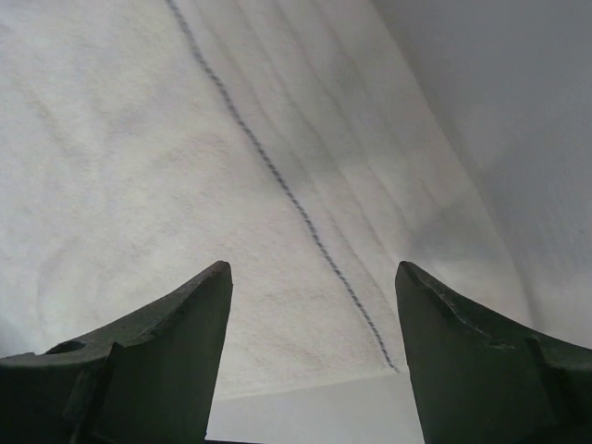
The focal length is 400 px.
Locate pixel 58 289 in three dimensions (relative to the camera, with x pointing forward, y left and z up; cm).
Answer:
(35.6, 20.5, -5.9)

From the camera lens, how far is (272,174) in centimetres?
17.3

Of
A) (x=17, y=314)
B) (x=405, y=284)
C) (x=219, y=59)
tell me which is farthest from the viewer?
(x=17, y=314)

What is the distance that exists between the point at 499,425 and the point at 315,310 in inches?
5.25

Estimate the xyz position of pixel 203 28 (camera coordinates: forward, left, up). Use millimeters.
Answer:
(158, 36, 76)

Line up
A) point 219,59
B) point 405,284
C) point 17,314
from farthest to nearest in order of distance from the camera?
1. point 17,314
2. point 219,59
3. point 405,284

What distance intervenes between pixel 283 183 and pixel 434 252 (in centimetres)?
6.8

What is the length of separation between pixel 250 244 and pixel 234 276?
28 millimetres

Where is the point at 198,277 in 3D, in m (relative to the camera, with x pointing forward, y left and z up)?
(0.123, 0.029, -0.017)

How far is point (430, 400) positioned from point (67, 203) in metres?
0.266

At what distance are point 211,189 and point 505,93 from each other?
0.440 ft

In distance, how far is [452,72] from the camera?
11.8 cm

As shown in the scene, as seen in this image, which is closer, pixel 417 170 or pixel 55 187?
pixel 417 170

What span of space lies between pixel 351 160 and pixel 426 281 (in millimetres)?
56

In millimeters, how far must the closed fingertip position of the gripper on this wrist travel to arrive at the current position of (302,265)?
38

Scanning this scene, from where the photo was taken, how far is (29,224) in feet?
1.070

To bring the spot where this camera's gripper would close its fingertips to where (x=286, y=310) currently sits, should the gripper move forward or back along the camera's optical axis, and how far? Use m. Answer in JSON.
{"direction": "forward", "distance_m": 0.059}

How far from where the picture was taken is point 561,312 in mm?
131

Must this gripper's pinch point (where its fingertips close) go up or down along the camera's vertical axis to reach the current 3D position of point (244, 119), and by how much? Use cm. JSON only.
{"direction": "up", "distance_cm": 6.0}

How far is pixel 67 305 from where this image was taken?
0.362 m

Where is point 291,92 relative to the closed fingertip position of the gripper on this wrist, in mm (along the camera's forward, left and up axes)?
(1, 8, 66)

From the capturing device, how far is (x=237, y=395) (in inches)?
10.91

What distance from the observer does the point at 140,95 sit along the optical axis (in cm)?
19.4

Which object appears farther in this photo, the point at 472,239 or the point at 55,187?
the point at 55,187

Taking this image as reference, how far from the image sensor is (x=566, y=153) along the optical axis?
11.0cm

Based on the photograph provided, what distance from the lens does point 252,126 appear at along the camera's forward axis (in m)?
0.167

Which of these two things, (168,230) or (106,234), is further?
(106,234)
